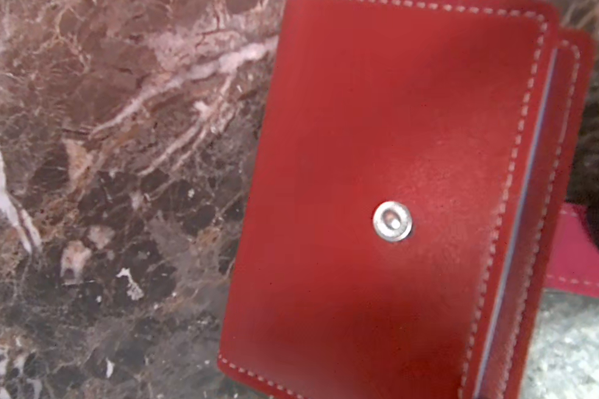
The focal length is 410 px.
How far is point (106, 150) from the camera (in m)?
0.15
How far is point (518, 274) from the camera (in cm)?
9.9
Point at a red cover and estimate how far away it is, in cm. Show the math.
Position in the image: (413, 91)
Opposite edges: (252, 188), (545, 249)
Apparent span = √((545 − 252)² + (249 − 188)²) = 299 px
Real span ≈ 7.5 cm
Depth = focal length × real span ÷ apparent span = 410 × 7.5 ÷ 299 = 10.3 cm
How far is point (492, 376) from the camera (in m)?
0.10
